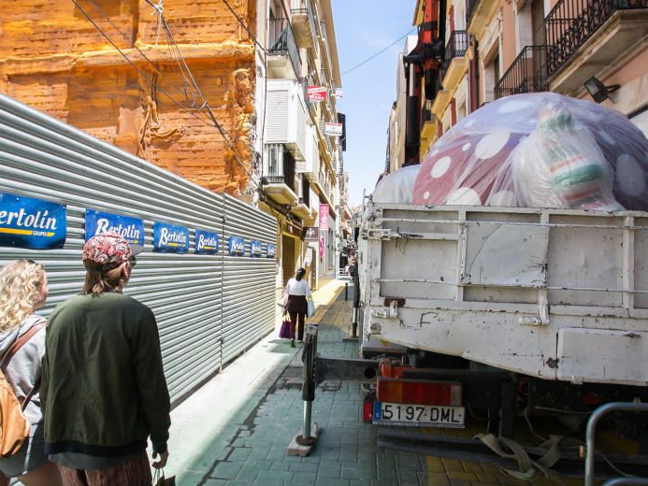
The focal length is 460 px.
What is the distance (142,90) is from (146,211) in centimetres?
932

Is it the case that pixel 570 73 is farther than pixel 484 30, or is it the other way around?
pixel 484 30

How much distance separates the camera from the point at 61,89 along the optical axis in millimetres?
13285

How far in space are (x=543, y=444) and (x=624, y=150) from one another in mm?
2245

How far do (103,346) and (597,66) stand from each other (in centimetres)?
825

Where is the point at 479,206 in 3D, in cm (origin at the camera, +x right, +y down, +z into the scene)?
(94, -22, 280)

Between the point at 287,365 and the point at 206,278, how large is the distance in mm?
2213

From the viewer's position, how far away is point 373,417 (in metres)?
3.35

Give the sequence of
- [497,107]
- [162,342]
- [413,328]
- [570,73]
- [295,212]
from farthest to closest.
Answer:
[295,212] → [570,73] → [162,342] → [497,107] → [413,328]

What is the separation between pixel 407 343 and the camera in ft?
8.98

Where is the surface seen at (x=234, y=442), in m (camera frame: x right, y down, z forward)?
(-0.92, 2.03, 4.67)

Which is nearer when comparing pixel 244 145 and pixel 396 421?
pixel 396 421

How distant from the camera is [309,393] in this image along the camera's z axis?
4371 millimetres

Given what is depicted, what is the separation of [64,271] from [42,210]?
57 centimetres

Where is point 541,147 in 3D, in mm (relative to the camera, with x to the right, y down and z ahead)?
(1391, -613, 2960)

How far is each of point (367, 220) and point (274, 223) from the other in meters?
9.25

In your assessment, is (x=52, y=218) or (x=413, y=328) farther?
(x=52, y=218)

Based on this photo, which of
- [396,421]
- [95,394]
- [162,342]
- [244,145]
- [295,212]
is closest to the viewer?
[95,394]

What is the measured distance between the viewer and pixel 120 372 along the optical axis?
2.10 metres

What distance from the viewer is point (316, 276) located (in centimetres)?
2791

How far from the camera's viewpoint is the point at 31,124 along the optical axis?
3.27 m

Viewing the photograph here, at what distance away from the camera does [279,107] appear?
45.5 feet

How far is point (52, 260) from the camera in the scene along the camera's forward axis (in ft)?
11.5
